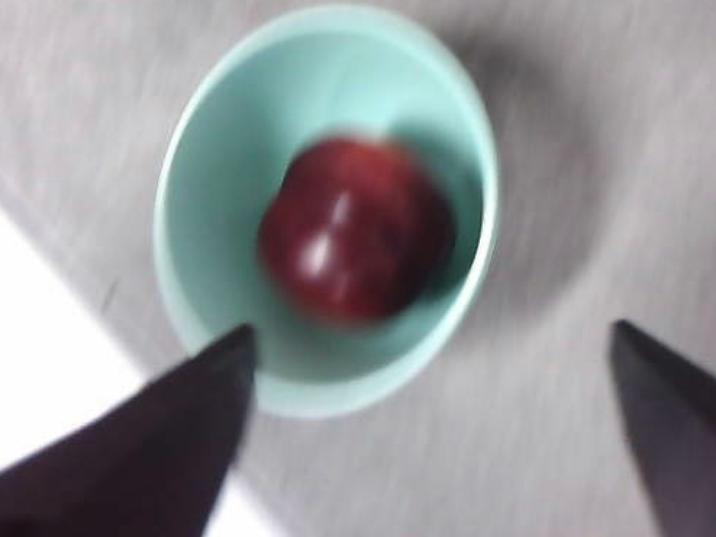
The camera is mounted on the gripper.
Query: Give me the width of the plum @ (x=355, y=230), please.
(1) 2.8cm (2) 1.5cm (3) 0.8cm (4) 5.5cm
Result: (4) 5.5cm
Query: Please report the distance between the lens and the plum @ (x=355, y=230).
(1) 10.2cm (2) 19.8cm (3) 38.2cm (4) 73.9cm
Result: (2) 19.8cm
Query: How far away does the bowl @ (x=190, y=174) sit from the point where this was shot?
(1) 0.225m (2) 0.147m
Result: (1) 0.225m
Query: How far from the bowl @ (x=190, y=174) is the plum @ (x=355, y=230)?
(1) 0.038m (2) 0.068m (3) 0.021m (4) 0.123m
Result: (2) 0.068m
